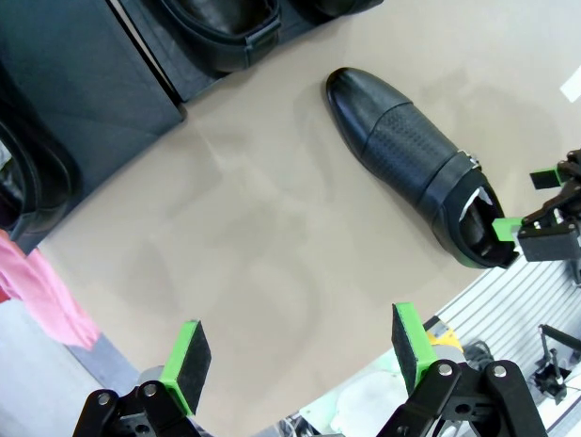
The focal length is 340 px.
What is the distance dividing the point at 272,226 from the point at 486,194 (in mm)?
227

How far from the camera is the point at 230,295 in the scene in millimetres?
373

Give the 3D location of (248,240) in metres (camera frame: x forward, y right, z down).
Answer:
(0.365, -0.045, 0.024)

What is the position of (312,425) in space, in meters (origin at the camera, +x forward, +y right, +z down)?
(0.569, 0.041, 0.394)

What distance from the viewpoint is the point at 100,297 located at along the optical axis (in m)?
0.348

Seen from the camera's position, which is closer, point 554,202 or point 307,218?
point 554,202

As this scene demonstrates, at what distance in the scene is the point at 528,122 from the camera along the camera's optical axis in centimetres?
39.5

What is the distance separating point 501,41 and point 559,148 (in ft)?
0.637

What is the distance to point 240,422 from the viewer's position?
0.406 metres

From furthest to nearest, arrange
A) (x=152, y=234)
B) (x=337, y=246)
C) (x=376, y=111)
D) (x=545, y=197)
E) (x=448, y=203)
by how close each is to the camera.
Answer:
(x=545, y=197) > (x=337, y=246) > (x=152, y=234) > (x=376, y=111) > (x=448, y=203)

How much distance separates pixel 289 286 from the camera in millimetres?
381

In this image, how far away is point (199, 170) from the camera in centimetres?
34.3

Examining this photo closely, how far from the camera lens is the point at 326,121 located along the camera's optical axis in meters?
0.354

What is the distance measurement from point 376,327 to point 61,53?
45.3cm

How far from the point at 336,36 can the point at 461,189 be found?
0.691 feet

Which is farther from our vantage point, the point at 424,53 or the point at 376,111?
the point at 424,53

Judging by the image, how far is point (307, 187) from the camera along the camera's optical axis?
0.364 meters
